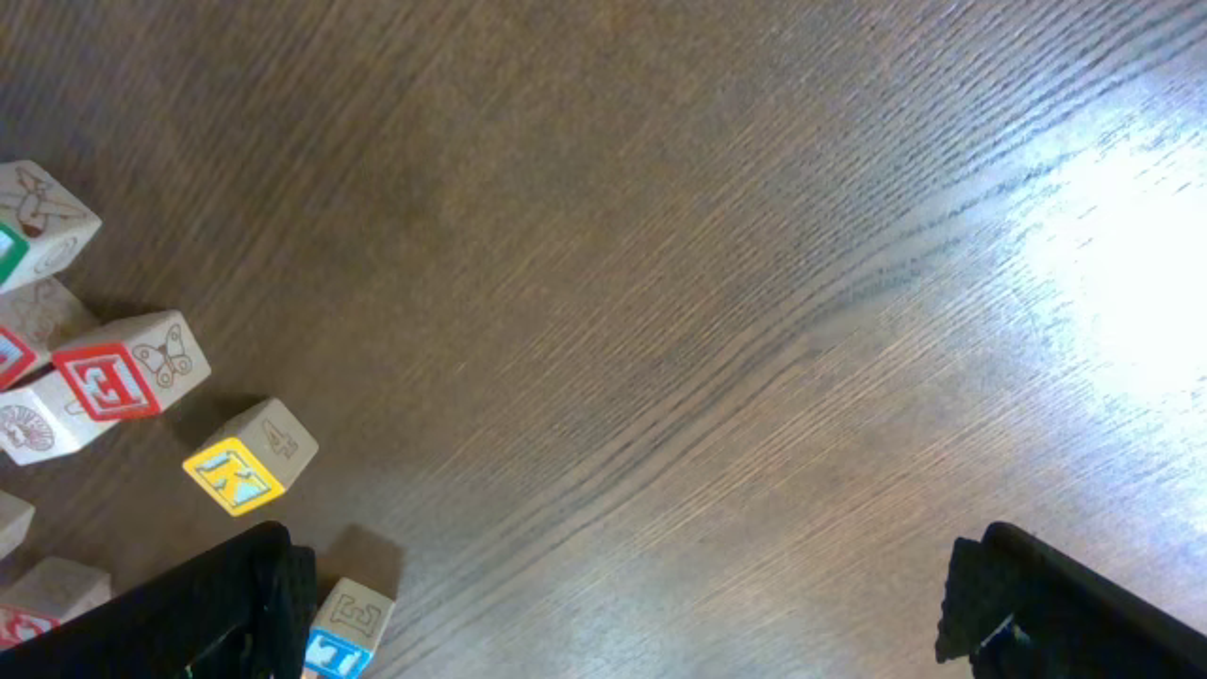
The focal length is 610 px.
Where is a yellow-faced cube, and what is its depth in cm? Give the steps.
Pixel: (249, 463)
Edges: (225, 427), (283, 491)
Size in the image = √((283 - 225)² + (491 - 427)²) = 86 px
Real size ≈ 3.3 cm
Distance = focal length × real size / size in the image = 610 × 3.3 / 86 = 23.4 cm
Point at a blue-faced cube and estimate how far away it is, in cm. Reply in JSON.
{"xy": [353, 613], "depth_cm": 28.8}
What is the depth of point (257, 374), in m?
0.253
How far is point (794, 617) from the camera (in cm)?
29.9
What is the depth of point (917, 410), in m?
0.245
